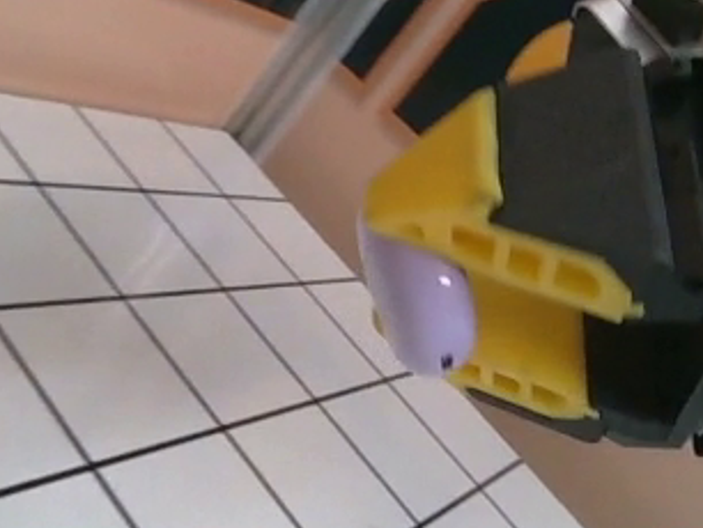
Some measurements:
Tell me by how much the point at (313, 329) is farther from the camera than the point at (109, 294). -> ~5.4 in.
Guess how far the point at (430, 464) is from the lens. -> ~24.3 in.
How far back from the point at (681, 373) is the point at (456, 26) along the optical axis? -> ~23.4 in.
Is it the case that the point at (350, 290) is closer to the camera than the point at (313, 439)? Answer yes or no. -> No.
How much distance lies between the point at (109, 294) and the point at (681, 373), point to point? -> ~14.5 in.
